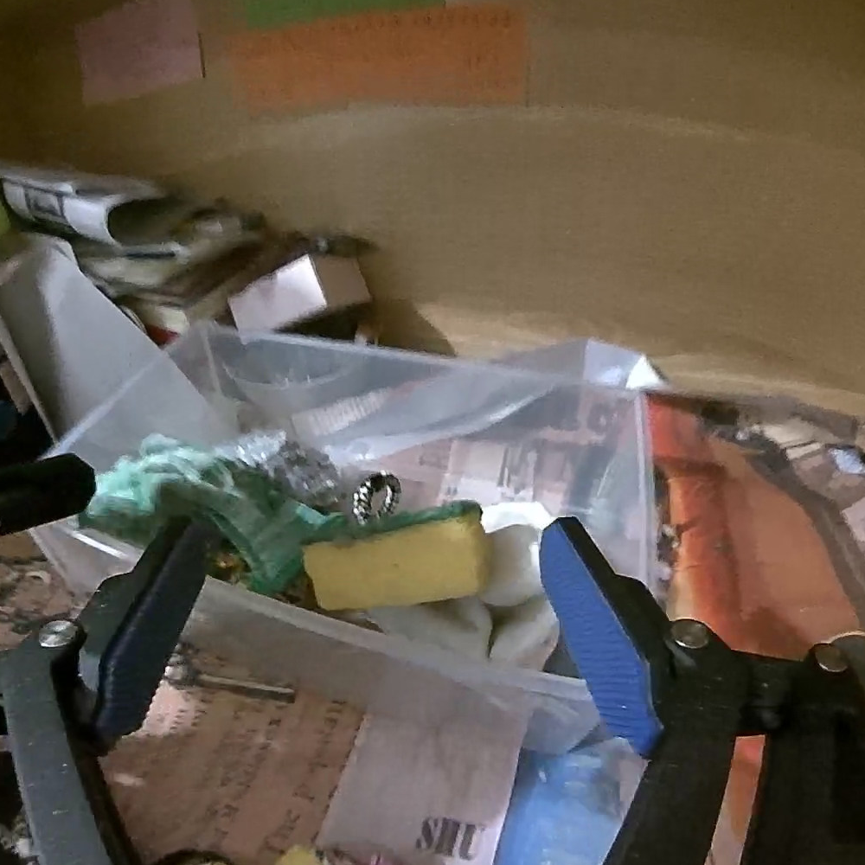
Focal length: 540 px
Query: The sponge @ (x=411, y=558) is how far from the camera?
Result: 6.4 inches
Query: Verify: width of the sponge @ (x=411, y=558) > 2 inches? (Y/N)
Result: N
